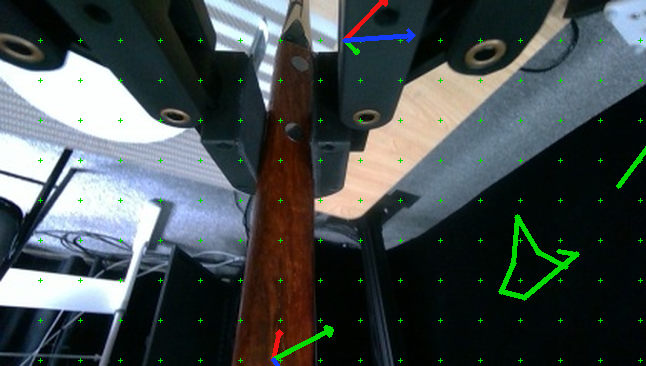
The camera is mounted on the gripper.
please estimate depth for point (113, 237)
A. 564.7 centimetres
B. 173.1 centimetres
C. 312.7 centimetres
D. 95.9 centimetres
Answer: B
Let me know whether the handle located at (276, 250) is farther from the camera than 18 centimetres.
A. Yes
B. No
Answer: B
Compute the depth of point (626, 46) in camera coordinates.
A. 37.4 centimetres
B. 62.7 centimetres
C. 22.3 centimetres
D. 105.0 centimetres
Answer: D
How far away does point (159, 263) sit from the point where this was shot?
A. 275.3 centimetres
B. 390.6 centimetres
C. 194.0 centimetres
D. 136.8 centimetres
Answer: C
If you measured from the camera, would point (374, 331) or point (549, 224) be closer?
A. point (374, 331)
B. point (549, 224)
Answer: B
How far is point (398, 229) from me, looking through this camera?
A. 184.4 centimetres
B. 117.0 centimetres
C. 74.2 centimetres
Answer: A
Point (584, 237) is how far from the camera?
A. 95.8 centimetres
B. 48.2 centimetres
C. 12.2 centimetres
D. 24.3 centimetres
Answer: A
